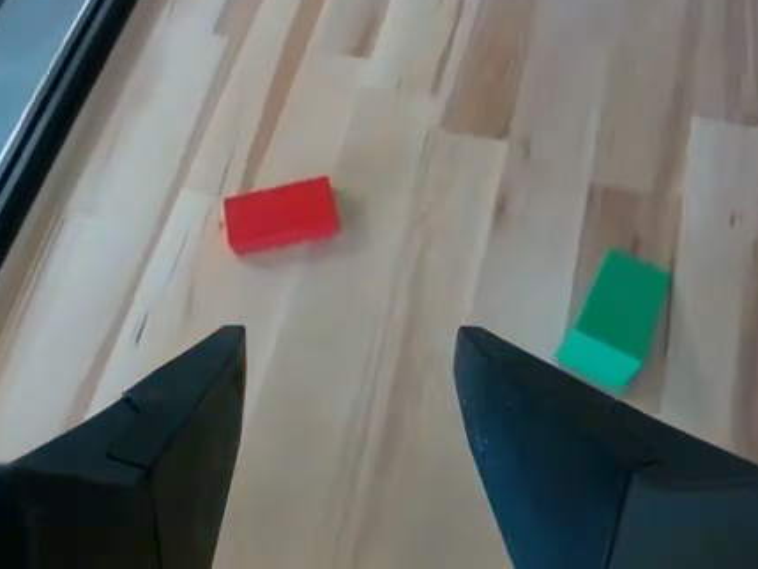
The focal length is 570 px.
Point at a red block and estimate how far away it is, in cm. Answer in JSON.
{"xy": [281, 212], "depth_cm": 31.1}
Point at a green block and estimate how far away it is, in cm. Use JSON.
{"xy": [617, 320], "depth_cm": 25.2}
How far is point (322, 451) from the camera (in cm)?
27.2
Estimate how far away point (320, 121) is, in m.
0.346
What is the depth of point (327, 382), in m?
0.284
